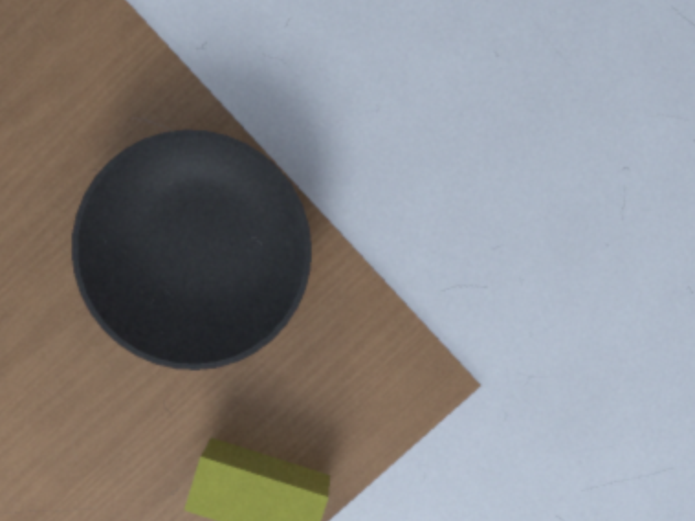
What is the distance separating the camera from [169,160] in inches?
13.48

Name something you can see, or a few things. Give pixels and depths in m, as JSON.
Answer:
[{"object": "bowl", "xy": [191, 250], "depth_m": 0.356}, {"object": "block", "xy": [259, 494], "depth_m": 0.353}]

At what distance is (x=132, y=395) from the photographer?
37.2cm

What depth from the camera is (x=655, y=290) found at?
360mm

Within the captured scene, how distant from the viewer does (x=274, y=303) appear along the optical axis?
35.0 cm

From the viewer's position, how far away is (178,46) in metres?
0.347
